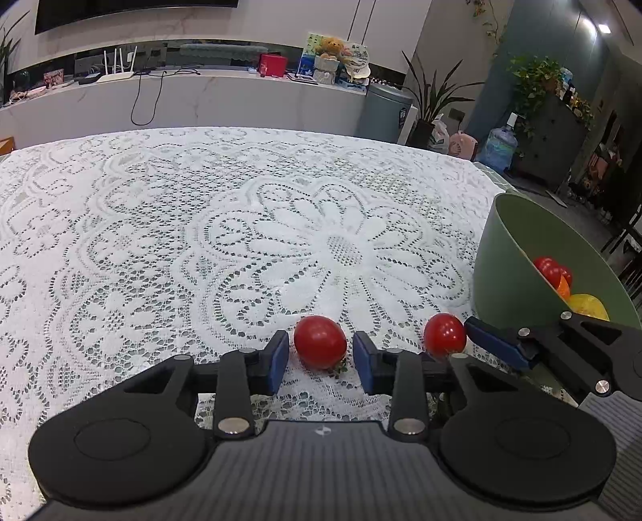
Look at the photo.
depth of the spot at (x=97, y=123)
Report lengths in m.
That's 1.082 metres.
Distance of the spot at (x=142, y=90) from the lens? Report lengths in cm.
108.3 centimetres or so.
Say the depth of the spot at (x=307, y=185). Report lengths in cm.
31.0 centimetres, roughly.
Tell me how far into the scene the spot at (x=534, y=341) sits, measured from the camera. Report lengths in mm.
Depth: 125 millimetres.
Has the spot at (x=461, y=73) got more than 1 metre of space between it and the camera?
Yes
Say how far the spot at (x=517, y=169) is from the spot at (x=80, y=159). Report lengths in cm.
Somewhere around 302.3 centimetres.
